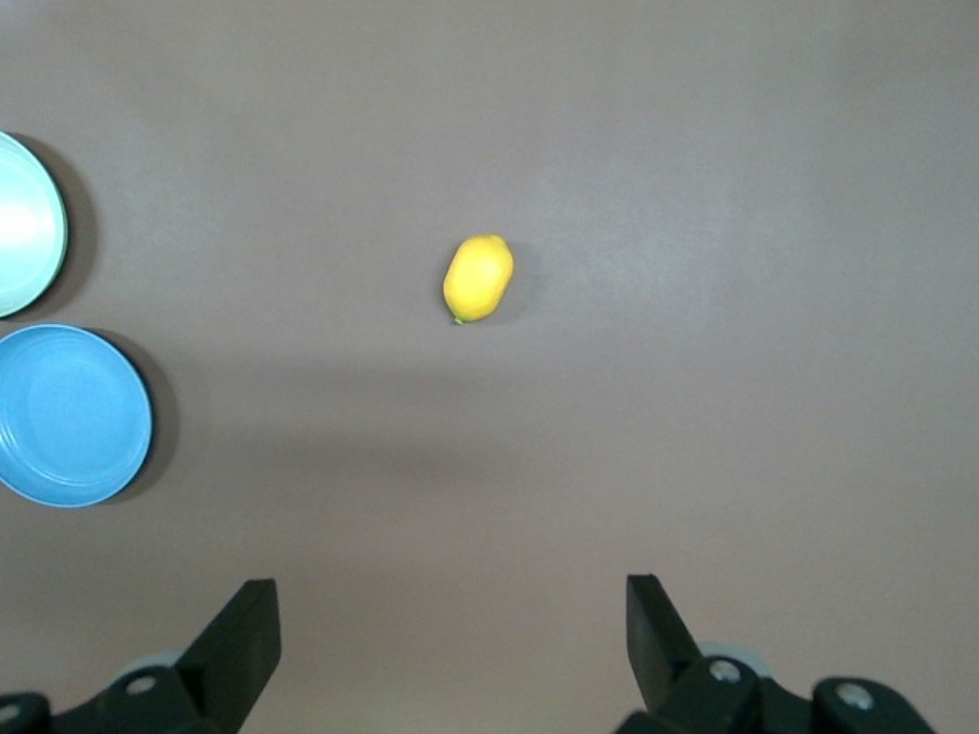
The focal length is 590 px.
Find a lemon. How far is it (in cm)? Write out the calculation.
Location: (481, 271)
Endpoints: (457, 323), (496, 236)
Size in pixels = sqrt((496 - 457)**2 + (323 - 236)**2) = 95 px
Actual size ~ 9.0 cm
Distance from the camera = focal length * actual size / size in pixels = 590 * 9.0 / 95 = 55.9 cm
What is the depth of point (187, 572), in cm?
66.1
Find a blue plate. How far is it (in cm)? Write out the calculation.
Location: (77, 416)
Endpoints: (75, 328), (75, 506)
Size in pixels = 506 - 328 = 178 px
Actual size ~ 19.2 cm
Distance from the camera = focal length * actual size / size in pixels = 590 * 19.2 / 178 = 63.6 cm
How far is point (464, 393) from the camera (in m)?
0.62
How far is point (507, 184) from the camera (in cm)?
59.5
